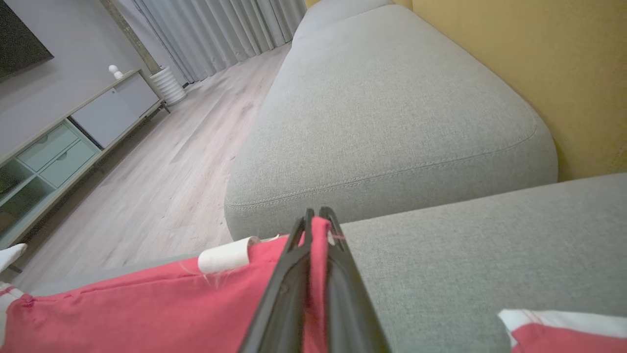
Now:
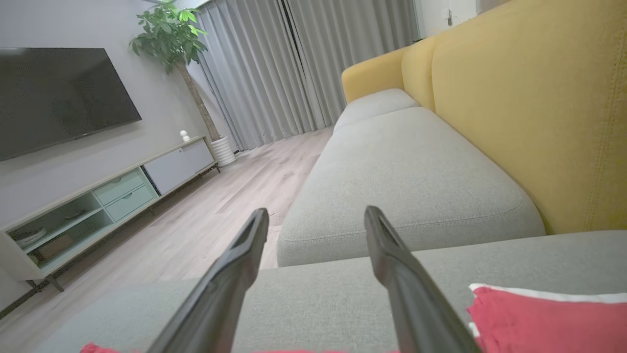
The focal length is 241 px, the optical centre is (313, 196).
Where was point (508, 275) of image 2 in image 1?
[543, 261]
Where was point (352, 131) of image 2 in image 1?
[312, 44]
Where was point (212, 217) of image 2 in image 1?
[167, 168]
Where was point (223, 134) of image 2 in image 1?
[164, 64]
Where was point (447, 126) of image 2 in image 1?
[430, 26]
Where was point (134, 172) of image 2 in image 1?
[62, 127]
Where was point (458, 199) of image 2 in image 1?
[453, 130]
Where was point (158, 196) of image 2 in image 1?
[101, 150]
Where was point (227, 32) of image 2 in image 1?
out of view
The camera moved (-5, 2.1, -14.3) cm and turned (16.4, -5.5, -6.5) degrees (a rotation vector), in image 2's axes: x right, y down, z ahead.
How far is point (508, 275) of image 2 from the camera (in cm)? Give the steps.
Match in image 1: (543, 261)
Lens distortion: too large to triangulate
Depth by eye ≈ 27.9 cm
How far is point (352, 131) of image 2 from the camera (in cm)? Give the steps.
Match in image 1: (312, 44)
Lens distortion: small
With the camera's turn undone = (312, 44) rotated by (-16.4, 5.5, 6.5) degrees = (346, 129)
Disparity in x = 346 - 352 = -6 px, too small to triangulate
Depth by eye ≈ 117.9 cm
